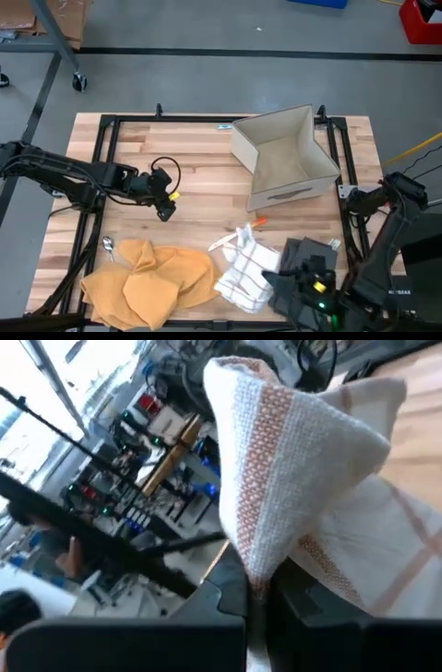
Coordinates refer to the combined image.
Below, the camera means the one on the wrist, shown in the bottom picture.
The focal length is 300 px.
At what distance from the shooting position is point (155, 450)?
83.50 inches

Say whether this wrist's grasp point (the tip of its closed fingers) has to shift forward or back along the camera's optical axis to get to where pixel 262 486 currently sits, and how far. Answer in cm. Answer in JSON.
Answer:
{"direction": "back", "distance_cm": 2.8}

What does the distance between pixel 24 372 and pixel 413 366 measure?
4245 millimetres

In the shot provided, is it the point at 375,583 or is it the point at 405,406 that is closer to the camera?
the point at 375,583

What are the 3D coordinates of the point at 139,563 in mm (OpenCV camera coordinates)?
(-160, 112, 590)

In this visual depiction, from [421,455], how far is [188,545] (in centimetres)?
45.8

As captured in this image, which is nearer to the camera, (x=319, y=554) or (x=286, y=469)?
(x=286, y=469)

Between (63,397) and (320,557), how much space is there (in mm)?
4373

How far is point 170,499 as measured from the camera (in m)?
3.014

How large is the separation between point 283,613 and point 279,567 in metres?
0.013

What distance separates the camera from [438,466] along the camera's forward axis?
44.8cm

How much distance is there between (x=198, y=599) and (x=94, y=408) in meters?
4.267

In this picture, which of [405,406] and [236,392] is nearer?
[236,392]

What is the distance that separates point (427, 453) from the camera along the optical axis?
0.477 meters

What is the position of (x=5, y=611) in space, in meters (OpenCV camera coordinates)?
(-0.341, 0.168, 0.475)

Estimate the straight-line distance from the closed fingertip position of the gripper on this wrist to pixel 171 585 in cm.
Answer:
55.0

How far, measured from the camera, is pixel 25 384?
11.958ft

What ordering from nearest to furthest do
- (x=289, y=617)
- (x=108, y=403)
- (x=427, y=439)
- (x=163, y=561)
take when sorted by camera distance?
(x=289, y=617), (x=427, y=439), (x=163, y=561), (x=108, y=403)

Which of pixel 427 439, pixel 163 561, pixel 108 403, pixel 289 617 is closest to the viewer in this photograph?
pixel 289 617

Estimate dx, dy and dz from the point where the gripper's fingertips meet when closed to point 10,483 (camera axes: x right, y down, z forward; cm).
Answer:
(-36.2, -5.6, 38.6)

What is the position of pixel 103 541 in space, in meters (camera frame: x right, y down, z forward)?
(-0.217, 0.065, 0.554)

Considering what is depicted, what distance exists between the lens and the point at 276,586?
0.254 feet

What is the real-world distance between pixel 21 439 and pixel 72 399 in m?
0.878

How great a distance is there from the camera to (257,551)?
85 millimetres

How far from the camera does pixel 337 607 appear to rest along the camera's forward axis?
2.37 inches

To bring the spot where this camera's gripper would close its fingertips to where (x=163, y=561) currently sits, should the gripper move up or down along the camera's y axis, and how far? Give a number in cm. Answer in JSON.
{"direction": "down", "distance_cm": 9.6}

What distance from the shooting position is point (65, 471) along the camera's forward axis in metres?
3.961
